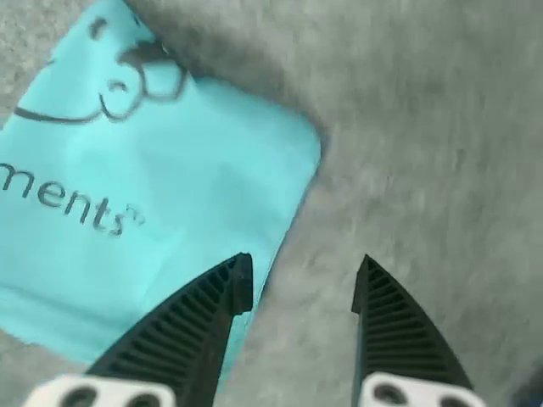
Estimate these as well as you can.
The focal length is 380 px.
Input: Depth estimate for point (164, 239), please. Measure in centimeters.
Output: Roughly 22 centimeters from the viewpoint.
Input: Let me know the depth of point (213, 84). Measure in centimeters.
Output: It's about 19 centimeters away.
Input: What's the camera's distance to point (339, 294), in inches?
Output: Roughly 9 inches.
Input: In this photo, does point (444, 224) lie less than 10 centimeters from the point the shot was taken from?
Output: No
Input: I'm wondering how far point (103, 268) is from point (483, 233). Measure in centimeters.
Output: Straight line: 21 centimeters.
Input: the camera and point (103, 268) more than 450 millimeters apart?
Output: No
